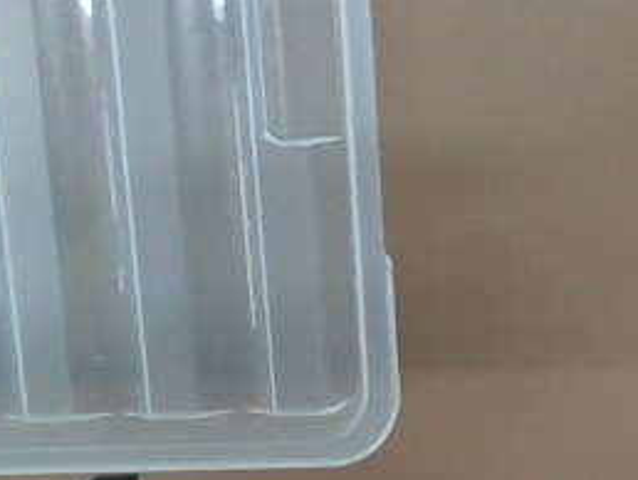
Measured from the camera, pixel (139, 431) is 20.2 inches away.
Measured from the camera, pixel (552, 426) is 25.4 inches away.
Measured from the camera, pixel (300, 40) is 17.9 inches away.
Measured from the camera, pixel (362, 451) is 19.0 inches away.
Measured from the camera, pixel (221, 167) is 19.6 inches away.
Measured from the camera, pixel (451, 384) is 25.6 inches away.
The segment joining pixel (300, 40) and pixel (221, 167) has a length of 3.2 inches.
